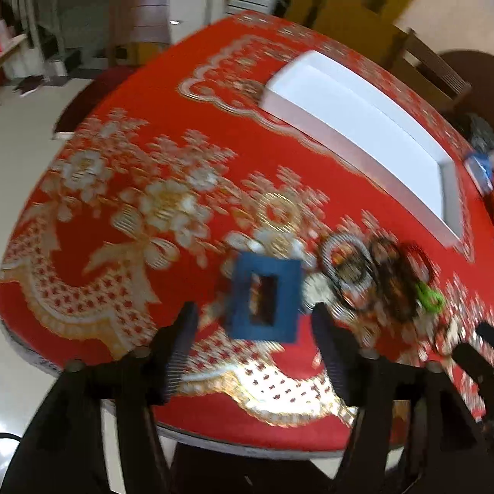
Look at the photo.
(1) Before I do anything, I need to know how wide the small blue box at pixel 240,328 is. Reply in plain English.
Solution: Best guess: 2.0 inches.
